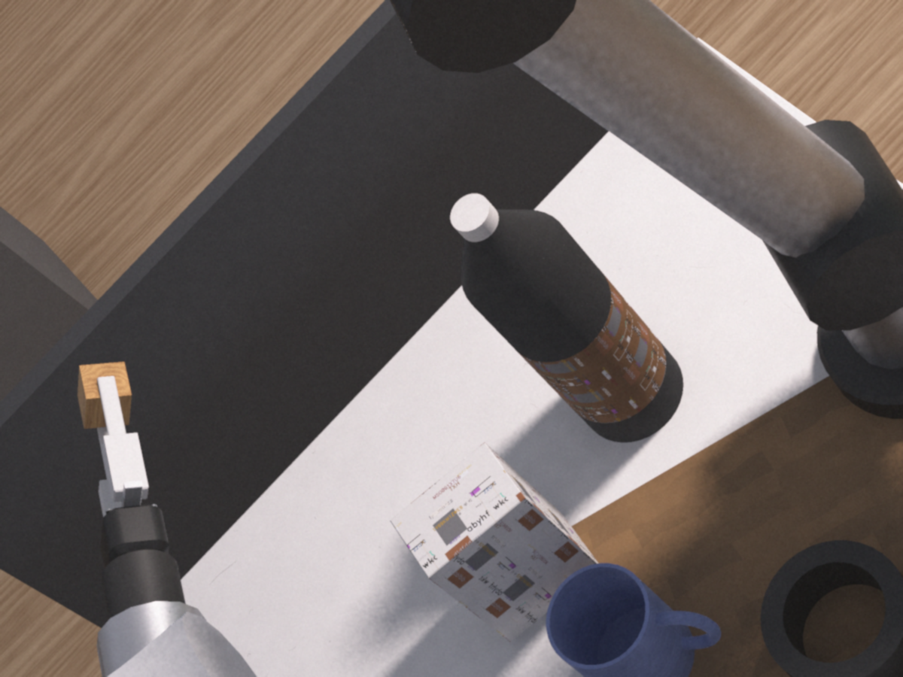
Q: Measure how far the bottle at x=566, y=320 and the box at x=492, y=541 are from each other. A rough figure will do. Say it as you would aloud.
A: Seventeen centimetres.
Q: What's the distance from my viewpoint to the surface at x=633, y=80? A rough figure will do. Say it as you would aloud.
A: One hundred thirty-four centimetres.
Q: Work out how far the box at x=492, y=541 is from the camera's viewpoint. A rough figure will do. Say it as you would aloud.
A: One hundred sixty-eight centimetres.
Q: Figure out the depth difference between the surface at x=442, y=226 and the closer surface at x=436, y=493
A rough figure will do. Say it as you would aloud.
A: Thirty-nine centimetres.
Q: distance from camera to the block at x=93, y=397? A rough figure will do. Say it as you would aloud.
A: One hundred sixty-six centimetres.
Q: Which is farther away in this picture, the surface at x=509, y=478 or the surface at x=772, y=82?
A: The surface at x=772, y=82.
